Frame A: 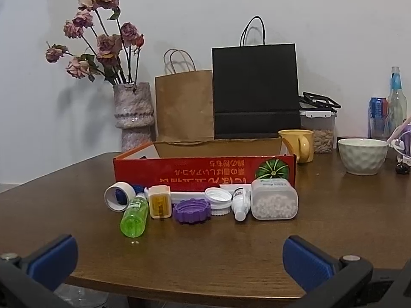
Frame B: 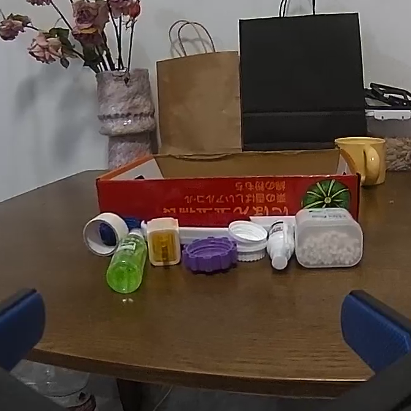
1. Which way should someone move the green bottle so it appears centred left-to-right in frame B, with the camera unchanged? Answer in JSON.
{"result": "right"}
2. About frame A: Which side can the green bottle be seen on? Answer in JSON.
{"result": "left"}
